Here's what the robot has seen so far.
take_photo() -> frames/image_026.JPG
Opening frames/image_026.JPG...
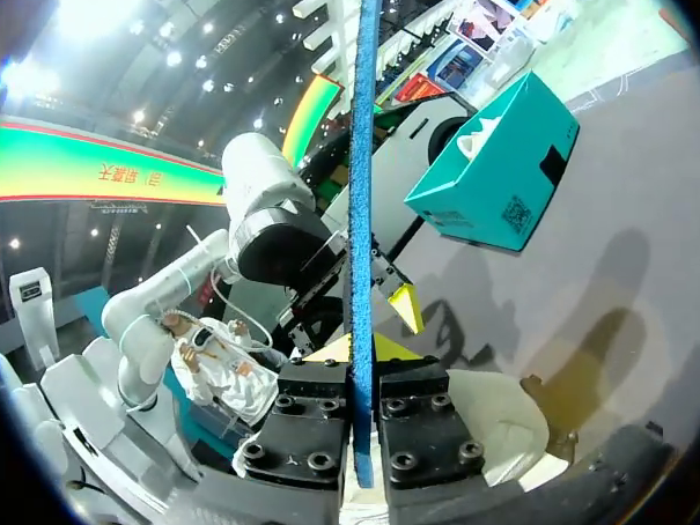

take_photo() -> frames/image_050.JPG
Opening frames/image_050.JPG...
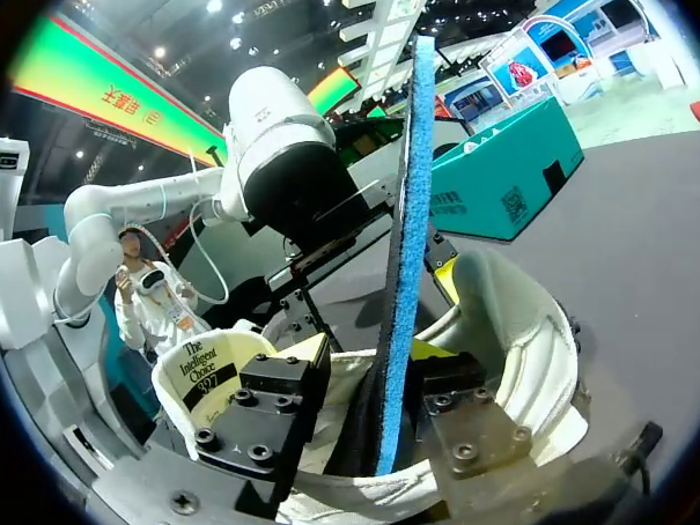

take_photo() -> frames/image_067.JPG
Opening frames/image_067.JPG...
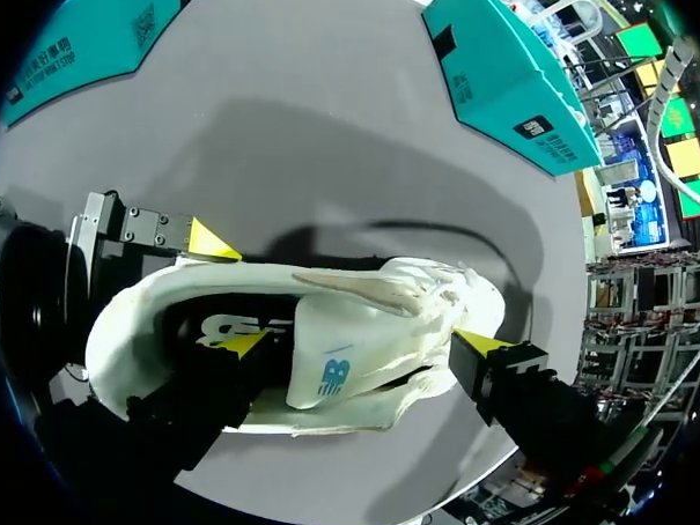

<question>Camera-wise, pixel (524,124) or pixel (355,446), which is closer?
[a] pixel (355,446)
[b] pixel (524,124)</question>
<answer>[a]</answer>
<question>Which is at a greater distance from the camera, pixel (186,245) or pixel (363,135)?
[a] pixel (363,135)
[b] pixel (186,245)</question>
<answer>[a]</answer>
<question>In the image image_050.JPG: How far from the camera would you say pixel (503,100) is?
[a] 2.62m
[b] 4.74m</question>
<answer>[b]</answer>
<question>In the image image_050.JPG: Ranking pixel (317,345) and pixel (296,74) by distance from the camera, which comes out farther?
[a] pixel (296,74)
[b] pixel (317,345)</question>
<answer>[a]</answer>
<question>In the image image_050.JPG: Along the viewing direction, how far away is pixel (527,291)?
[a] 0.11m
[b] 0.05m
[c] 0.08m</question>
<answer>[c]</answer>
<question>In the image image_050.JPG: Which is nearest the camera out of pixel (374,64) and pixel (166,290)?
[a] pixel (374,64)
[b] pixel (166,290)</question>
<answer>[b]</answer>
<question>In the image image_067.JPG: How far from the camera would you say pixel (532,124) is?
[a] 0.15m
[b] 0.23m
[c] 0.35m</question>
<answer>[b]</answer>
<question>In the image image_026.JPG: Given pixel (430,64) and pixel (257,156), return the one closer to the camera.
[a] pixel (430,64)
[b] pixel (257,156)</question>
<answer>[b]</answer>
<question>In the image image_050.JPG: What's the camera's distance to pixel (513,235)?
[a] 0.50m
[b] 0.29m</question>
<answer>[b]</answer>
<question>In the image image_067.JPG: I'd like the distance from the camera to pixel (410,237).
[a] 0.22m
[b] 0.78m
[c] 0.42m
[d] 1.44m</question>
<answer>[a]</answer>
